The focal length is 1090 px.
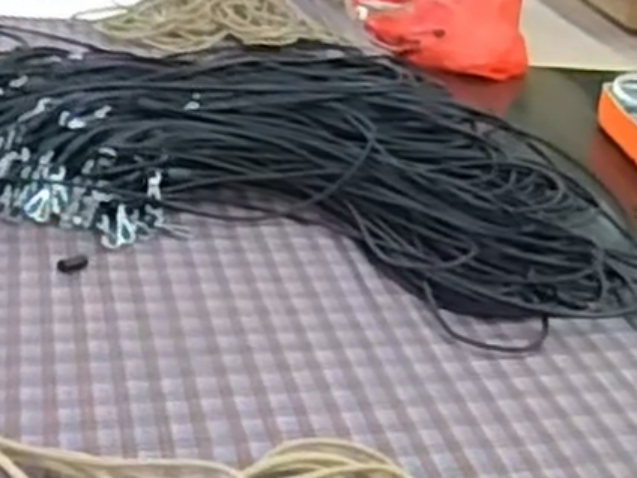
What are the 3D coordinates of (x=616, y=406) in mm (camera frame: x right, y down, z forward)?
(194, 109, 693)

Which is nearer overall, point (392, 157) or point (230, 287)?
point (230, 287)

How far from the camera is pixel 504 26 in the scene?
1461 millimetres

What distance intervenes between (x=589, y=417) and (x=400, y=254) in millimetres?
214

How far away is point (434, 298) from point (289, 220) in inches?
6.64

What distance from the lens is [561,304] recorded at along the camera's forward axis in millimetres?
801

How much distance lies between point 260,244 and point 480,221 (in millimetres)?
178

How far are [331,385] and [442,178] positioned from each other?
0.29 metres

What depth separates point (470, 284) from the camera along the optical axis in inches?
31.59

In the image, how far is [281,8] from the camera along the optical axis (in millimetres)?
1462

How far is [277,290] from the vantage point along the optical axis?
80.3 cm

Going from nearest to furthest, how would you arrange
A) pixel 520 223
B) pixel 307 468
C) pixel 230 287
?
pixel 307 468
pixel 230 287
pixel 520 223

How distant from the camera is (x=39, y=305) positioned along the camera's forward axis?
2.476 ft

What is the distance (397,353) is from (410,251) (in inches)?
5.30

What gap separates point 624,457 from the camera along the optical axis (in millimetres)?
639

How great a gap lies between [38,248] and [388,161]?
30.0 centimetres

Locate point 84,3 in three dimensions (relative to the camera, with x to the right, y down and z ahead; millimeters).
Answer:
(-303, -307, 1445)

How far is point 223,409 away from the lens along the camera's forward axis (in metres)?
0.66

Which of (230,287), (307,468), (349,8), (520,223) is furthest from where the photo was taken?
(349,8)

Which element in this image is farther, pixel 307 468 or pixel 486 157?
pixel 486 157

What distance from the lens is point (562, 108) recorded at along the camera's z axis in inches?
64.20

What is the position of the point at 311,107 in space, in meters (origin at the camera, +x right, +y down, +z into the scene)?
(-0.006, -0.120, 0.995)

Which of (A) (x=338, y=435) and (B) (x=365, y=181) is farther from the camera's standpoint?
(B) (x=365, y=181)
